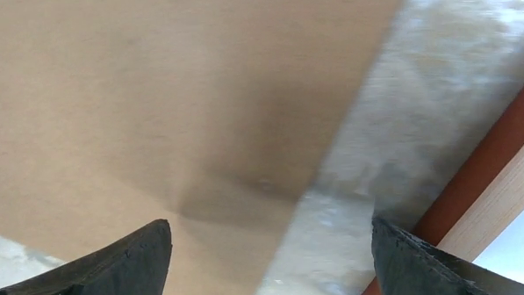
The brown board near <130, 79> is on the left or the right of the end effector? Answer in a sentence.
Relative to my fingers, the brown board near <130, 79> is on my left.
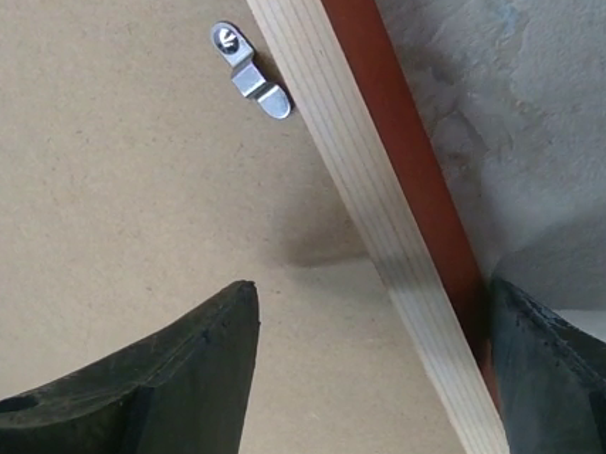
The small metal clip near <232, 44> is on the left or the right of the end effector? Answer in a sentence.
Relative to my fingers, the small metal clip near <232, 44> is on my left.
